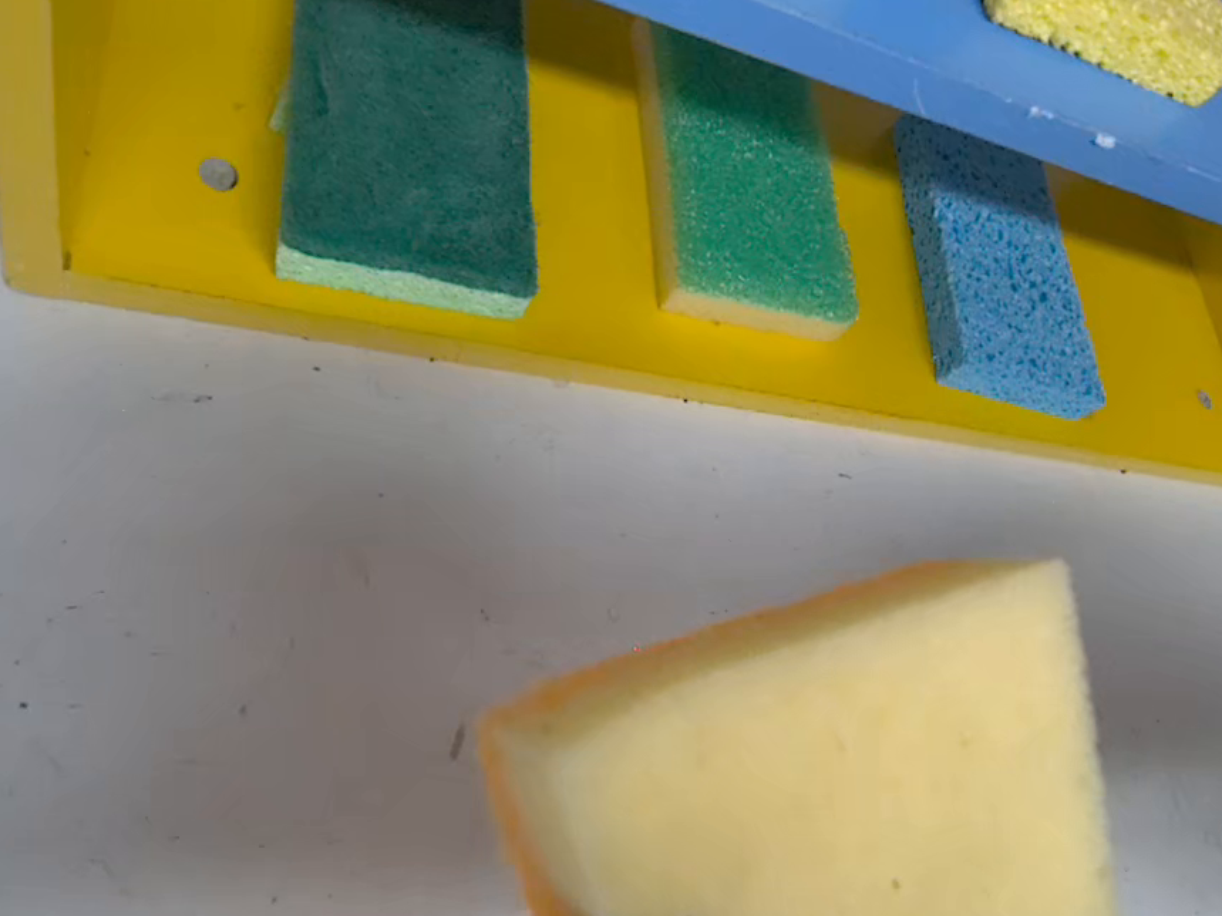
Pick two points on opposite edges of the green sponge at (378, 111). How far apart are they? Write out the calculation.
True size ~ 6.9 cm
Edge pixels: (287, 107), (528, 120)
Size in pixels = sqrt((528 - 287)**2 + (120 - 107)**2) = 241 px
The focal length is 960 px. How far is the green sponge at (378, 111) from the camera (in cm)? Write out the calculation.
Distance = focal length * true size / size in pixels = 960 * 6.9 / 241 = 27.5 cm
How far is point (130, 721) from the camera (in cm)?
21.3
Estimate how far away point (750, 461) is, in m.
0.324
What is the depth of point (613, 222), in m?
0.321
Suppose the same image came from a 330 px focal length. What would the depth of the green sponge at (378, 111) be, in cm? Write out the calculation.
Distance = focal length * true size / size in pixels = 330 * 6.9 / 241 = 9.4 cm
